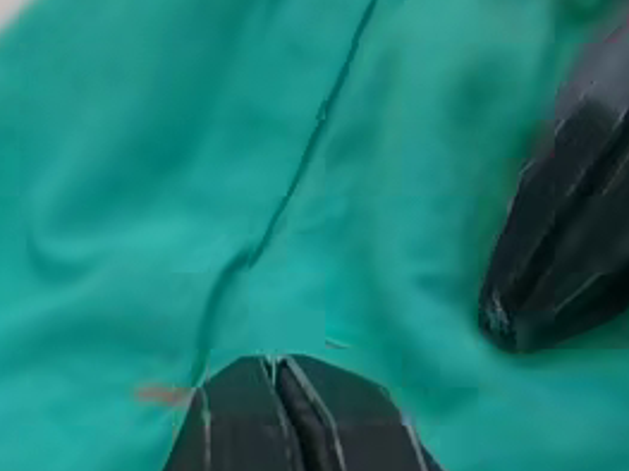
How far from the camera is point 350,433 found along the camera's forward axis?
0.073 m

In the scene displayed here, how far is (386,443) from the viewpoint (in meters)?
0.073

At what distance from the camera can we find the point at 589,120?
14.4cm

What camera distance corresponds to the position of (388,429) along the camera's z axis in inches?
2.94

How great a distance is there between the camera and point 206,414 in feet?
0.252

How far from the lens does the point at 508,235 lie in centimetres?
14.5

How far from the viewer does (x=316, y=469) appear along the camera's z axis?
70 millimetres
